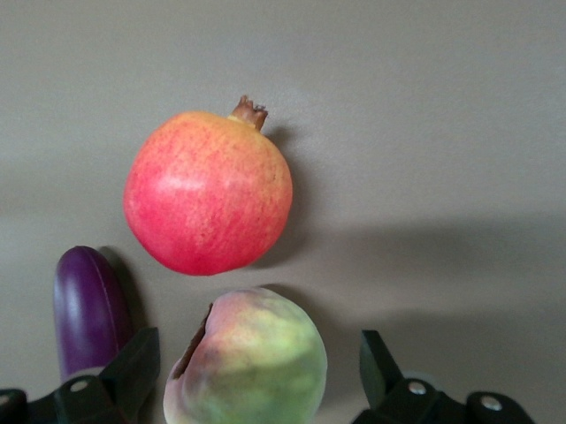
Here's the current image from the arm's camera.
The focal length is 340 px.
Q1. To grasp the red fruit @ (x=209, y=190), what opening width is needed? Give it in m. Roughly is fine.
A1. Approximately 0.08 m.

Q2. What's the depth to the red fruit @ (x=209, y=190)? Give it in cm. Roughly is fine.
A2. I'd estimate 14 cm.

